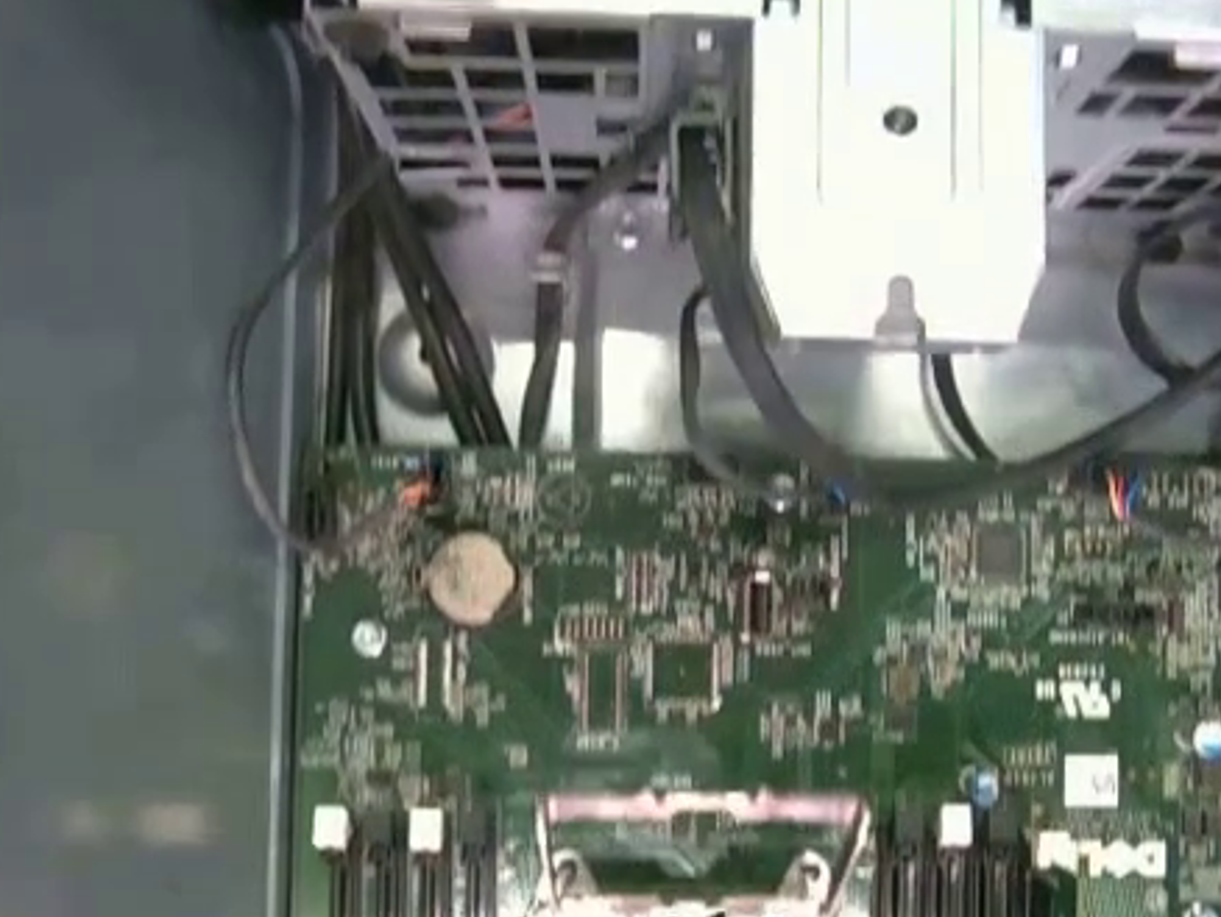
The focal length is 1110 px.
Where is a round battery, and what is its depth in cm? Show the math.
Pixel: (466, 581)
Edge pixels: (440, 615), (498, 540)
Apparent size = √((498 − 440)² + (615 − 540)²) = 95 px
Actual size ≈ 2.2 cm
Distance = focal length × actual size ÷ apparent size = 1110 × 2.2 ÷ 95 = 25.7 cm
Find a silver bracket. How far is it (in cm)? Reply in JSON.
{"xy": [896, 140], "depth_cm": 18.1}
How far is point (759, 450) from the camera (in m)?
0.26
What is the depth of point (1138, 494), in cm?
24.7
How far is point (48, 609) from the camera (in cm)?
15.1
